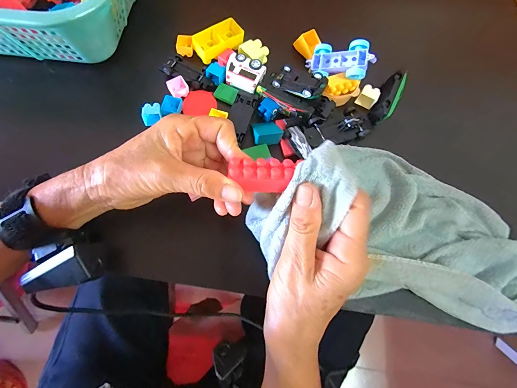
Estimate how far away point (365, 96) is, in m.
0.331
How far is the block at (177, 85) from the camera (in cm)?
34.1
